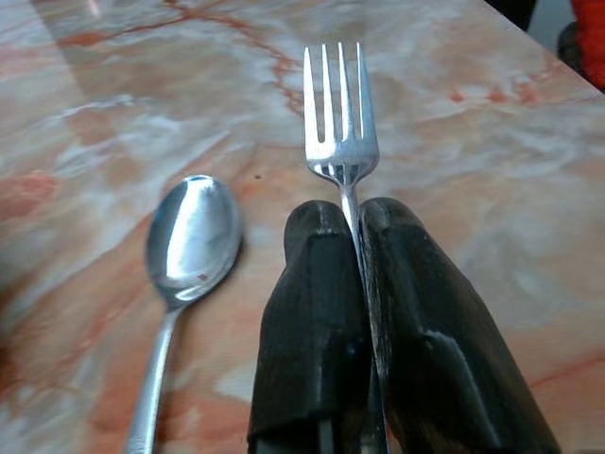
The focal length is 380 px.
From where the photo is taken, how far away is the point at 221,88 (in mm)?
270

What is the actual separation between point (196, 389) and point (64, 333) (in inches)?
2.34

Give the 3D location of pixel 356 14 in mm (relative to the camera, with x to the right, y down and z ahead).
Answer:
(48, -186, 343)

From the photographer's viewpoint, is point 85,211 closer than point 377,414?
No

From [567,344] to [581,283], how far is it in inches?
1.02

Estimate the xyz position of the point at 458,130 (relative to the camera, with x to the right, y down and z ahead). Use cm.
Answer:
(8.1, -4.8, 20.0)

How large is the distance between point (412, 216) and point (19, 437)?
0.131 metres

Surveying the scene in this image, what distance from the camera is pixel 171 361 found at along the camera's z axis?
12.5cm

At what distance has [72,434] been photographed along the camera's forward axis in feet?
0.376

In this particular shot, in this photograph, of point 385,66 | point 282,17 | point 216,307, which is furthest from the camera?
point 282,17

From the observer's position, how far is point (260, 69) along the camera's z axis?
0.286 meters

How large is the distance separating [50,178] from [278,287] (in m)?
0.203

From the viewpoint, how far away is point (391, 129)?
20.9cm

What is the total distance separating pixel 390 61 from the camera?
10.55 inches

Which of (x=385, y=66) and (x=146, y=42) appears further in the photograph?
(x=146, y=42)

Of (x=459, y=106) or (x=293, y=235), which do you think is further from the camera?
(x=459, y=106)

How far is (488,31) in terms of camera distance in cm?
28.4

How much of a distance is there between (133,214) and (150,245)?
47 mm

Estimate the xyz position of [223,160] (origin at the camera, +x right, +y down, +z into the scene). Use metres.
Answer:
(-0.042, -0.034, 0.206)

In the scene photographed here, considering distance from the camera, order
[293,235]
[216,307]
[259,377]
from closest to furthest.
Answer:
[259,377] < [293,235] < [216,307]

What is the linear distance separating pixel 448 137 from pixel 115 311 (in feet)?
0.565

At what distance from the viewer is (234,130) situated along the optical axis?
0.743ft

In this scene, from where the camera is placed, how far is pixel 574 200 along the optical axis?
0.157 meters
